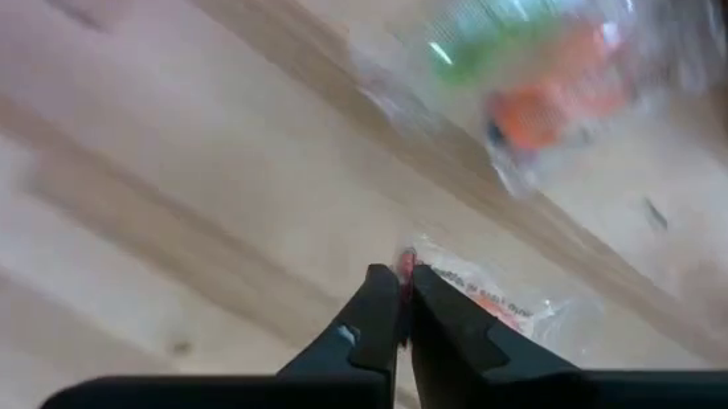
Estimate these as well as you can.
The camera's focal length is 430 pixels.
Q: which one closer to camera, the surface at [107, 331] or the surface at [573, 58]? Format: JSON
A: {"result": "surface at [573, 58]"}
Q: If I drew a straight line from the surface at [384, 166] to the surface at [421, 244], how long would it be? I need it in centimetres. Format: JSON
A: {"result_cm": 3.1}
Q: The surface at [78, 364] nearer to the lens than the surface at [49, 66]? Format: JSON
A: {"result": false}
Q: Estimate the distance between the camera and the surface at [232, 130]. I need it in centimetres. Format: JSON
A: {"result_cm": 14.2}
